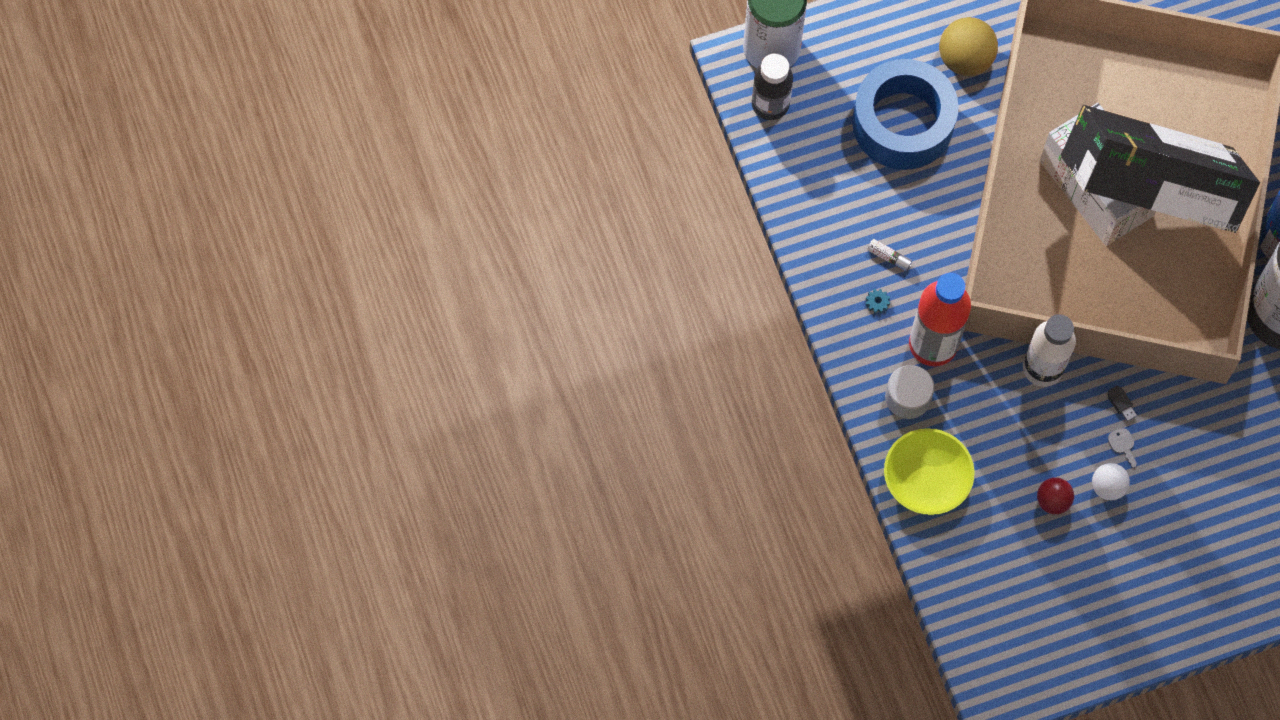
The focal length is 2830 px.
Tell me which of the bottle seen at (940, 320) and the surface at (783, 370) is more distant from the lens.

surface at (783, 370)

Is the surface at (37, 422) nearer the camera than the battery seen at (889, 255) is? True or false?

false

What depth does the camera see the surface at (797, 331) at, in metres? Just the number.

3.93

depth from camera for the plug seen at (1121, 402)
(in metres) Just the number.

3.09

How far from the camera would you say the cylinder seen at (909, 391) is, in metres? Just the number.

3.06

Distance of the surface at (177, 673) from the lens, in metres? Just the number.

3.76

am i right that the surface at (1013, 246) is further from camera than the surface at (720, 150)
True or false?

false

